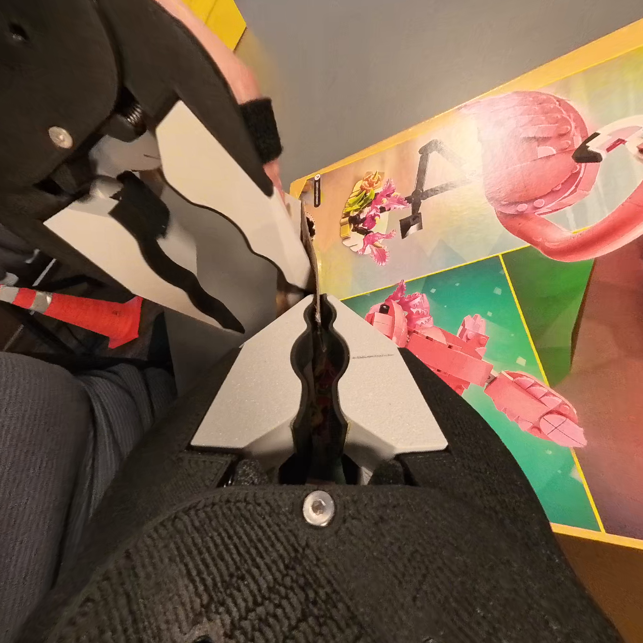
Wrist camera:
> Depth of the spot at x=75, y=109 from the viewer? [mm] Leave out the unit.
81
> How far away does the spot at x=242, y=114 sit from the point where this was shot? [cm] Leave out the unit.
9.5
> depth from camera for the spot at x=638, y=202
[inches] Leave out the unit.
3.7
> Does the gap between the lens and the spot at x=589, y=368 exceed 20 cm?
no
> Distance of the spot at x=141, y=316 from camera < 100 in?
yes
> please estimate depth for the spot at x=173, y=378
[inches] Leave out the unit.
15.7
